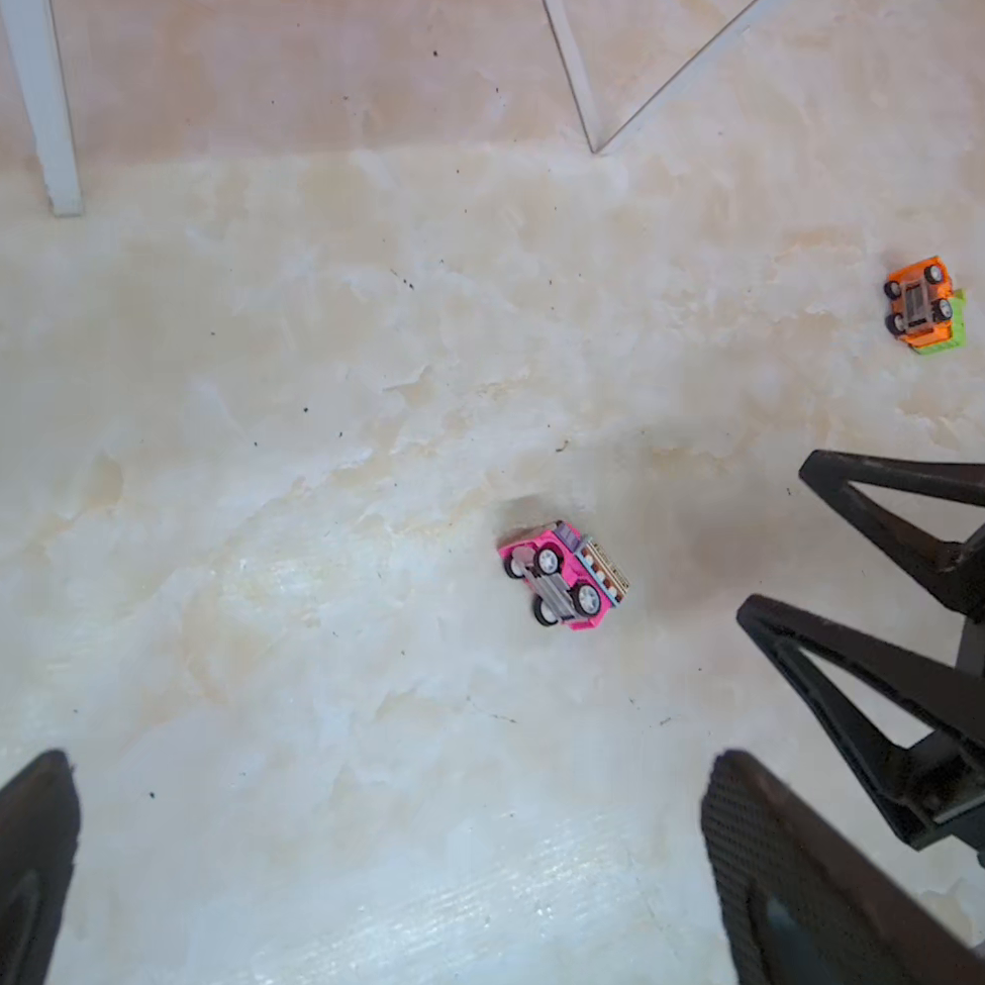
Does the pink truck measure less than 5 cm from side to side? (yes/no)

yes

